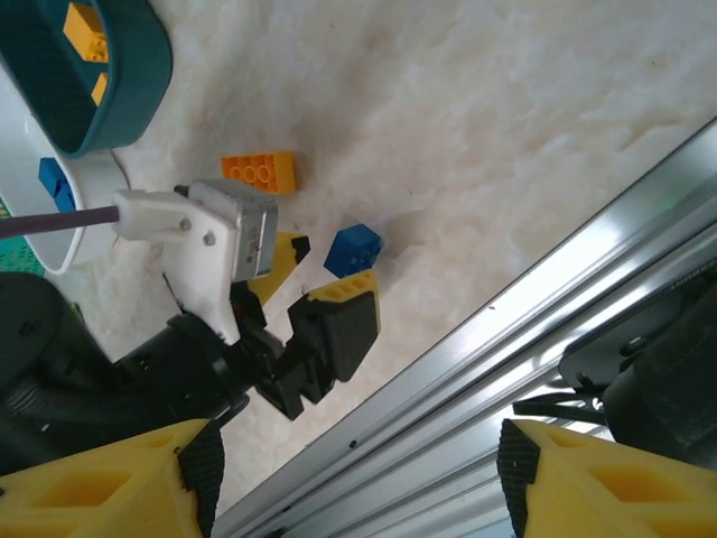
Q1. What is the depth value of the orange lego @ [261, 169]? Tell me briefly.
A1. Depth: 342 millimetres.

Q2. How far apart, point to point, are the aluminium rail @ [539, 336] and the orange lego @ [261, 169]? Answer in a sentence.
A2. My estimate is 235 millimetres.

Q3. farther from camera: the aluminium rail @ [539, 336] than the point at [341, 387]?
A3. no

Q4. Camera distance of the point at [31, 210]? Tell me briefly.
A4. 544 millimetres or so.

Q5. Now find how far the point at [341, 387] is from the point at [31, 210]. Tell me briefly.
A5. 459 millimetres or so.

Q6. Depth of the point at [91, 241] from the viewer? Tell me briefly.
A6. Close to 492 millimetres.

